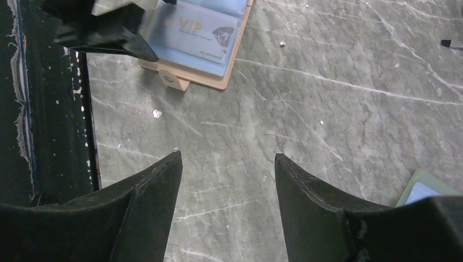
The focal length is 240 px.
1. Relative to the gripper, is the card holder at (205,70) on the left?
yes
2. I need the approach-axis distance from the fingertips to the card holder at (205,70). Round it.
approx. 13 cm
